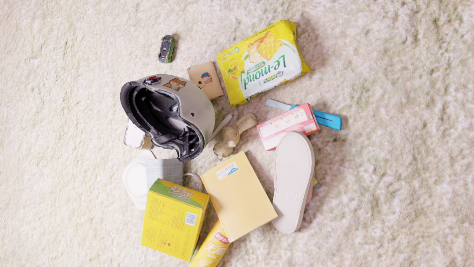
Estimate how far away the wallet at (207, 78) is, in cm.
100.4
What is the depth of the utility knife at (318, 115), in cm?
88.7
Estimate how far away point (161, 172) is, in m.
0.977
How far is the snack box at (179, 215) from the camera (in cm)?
95.1
